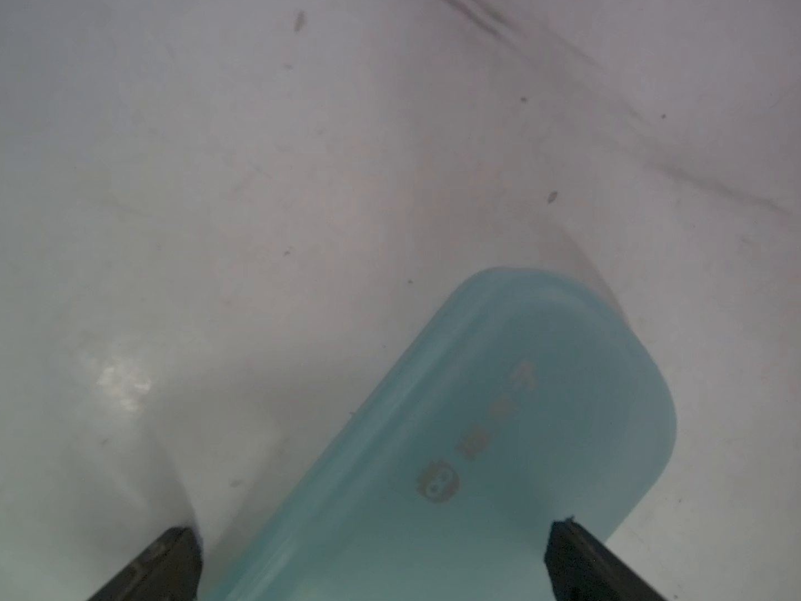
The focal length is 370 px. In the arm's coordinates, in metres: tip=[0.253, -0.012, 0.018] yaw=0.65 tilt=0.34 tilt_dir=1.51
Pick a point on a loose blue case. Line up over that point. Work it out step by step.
Loose blue case: pixel (474, 425)
Where the gripper would land: (354, 524)
Offset right in the picture ~ 0.035 m
Offset up in the picture ~ 0.023 m
Picture right, in the arm's axes = (cos(yaw), sin(yaw)) = (cos(0.65), sin(0.65)) = (0.796, 0.605)
Picture up, in the arm's axes = (-sin(yaw), cos(yaw)) = (-0.605, 0.796)
Move = offset right * picture right + offset up * picture up = 0.035 * (0.796, 0.605) + 0.023 * (-0.605, 0.796) = (0.014, 0.039) m
Goal = tip + move = (0.253, -0.012) + (0.014, 0.039) = (0.267, 0.027) m
Length of the move = sqrt(0.014**2 + 0.039**2) = 0.041 m
Lined up already (within 0.02 m)? 0.041 >= 0.02, so no
